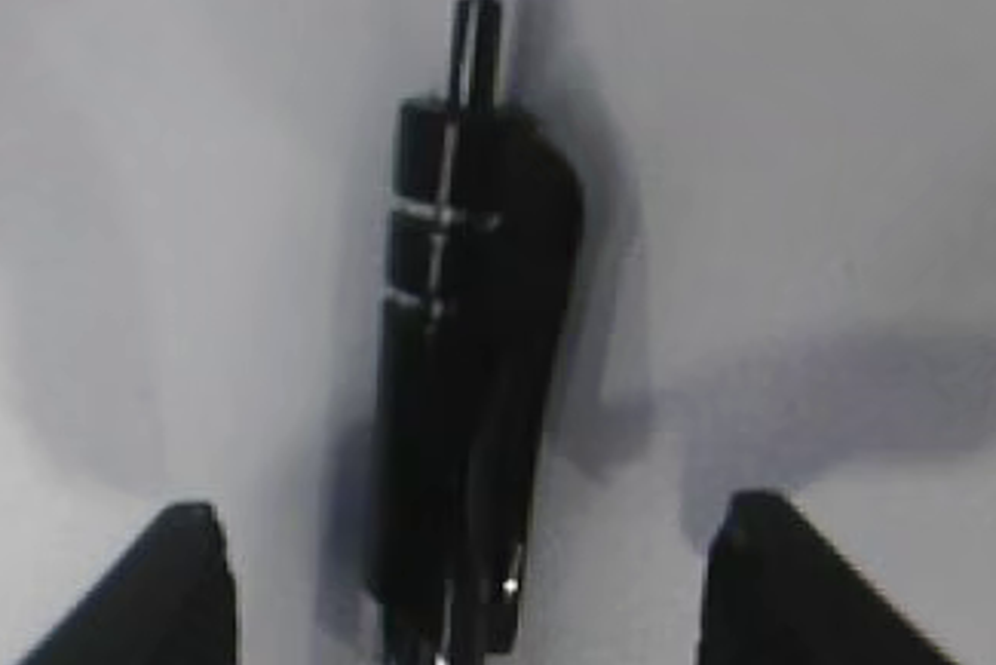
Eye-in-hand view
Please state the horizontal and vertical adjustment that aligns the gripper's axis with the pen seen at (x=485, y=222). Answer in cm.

0.2 centimeters right / 2.5 centimeters up

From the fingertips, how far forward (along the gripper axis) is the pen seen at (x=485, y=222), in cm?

0.7 centimeters

